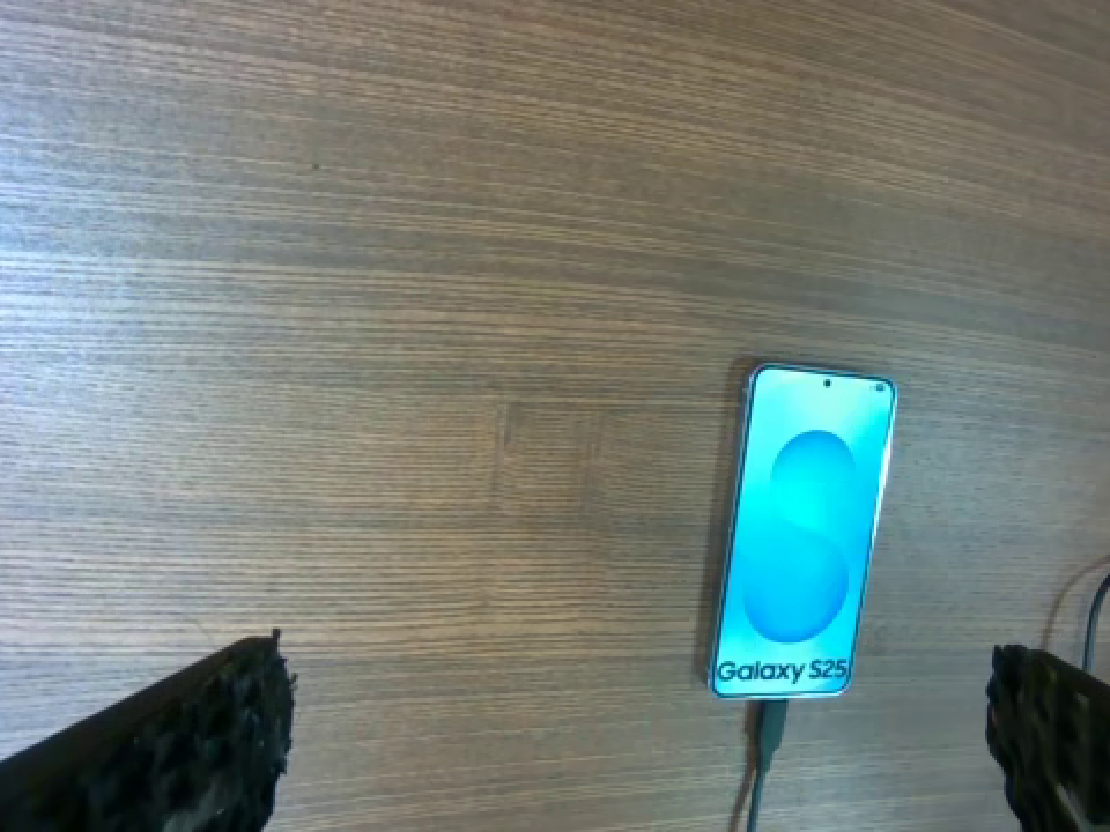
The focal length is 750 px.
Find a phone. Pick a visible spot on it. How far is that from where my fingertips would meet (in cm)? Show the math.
Where the fingertips would meet: at (645, 683), depth ≈ 9.5 cm
Phone: at (819, 412), depth ≈ 31.9 cm
Forward = object depth - fingertip depth = 31.9 - 9.5 = 22.4 cm
Right of the fingertips ≈ 7.1 cm
Down from the fingertips ≈ -3.6 cm
Total distance = sqrt(forward^2 + right^2 + down^2) = sqrt(22.4^2 + 7.1^2 + (-3.6)^2) = 23.8 cm
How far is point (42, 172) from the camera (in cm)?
23.4
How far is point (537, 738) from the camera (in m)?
0.309
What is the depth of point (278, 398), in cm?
26.3
